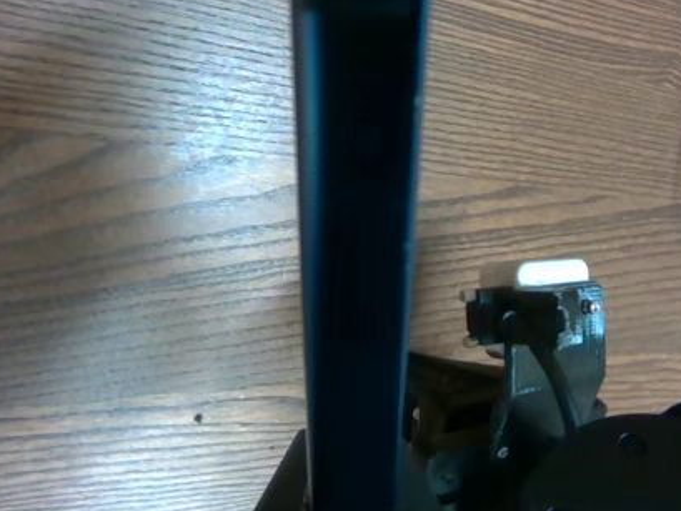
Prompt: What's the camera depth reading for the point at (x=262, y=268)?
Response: The point at (x=262, y=268) lies at roughly 27.6 centimeters from the camera.

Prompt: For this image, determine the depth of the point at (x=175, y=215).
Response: The point at (x=175, y=215) lies at roughly 25.4 centimeters from the camera.

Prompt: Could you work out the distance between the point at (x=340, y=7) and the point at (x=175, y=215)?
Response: The straight-line distance between the point at (x=340, y=7) and the point at (x=175, y=215) is 22.4 centimeters.

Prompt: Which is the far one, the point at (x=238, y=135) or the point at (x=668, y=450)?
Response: Between the point at (x=238, y=135) and the point at (x=668, y=450), the object deeper in the scene is the point at (x=238, y=135).

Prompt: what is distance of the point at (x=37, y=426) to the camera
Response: From where the picture was taken, the point at (x=37, y=426) is about 24.6 centimeters away.

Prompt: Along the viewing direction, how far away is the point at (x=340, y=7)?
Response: The depth of the point at (x=340, y=7) is 4.3 centimeters.

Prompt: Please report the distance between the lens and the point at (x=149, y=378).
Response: In this image, the depth of the point at (x=149, y=378) is roughly 26.2 centimeters.

